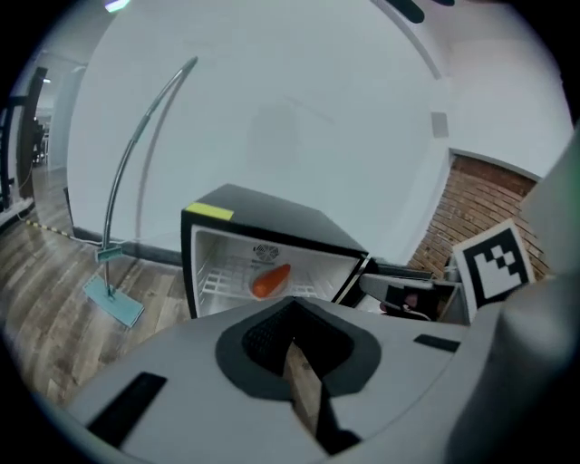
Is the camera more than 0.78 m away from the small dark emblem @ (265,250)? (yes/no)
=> no
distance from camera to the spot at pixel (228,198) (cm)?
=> 31.0
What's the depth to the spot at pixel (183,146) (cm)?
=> 38.4
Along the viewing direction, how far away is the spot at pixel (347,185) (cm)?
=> 64.5
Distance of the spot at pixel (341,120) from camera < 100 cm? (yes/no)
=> yes
